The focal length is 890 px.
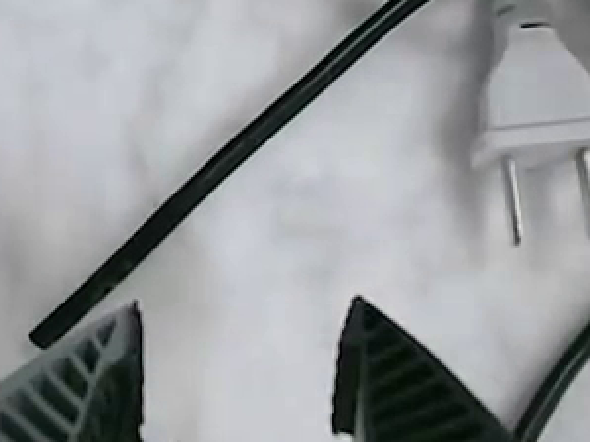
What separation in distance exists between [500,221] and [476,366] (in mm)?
24

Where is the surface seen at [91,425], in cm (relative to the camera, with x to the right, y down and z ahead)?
(-2.3, 2.4, 10.3)

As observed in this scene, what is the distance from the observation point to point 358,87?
0.491 ft

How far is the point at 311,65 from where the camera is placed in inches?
5.89

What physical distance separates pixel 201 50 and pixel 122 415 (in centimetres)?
6.5

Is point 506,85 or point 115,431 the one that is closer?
point 115,431

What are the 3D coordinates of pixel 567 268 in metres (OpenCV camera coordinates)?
(0.043, 0.007, 0.151)

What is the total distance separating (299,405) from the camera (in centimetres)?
15.0

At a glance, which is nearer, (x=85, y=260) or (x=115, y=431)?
(x=115, y=431)

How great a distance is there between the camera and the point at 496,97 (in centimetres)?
14.5

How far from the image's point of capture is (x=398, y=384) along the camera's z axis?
0.11 meters

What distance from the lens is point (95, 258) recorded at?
0.486 feet

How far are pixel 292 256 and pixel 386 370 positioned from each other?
40mm

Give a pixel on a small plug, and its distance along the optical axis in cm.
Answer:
(539, 99), 14.3 cm

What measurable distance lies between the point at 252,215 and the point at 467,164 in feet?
0.12

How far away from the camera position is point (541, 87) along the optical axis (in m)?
0.14

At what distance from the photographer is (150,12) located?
148mm
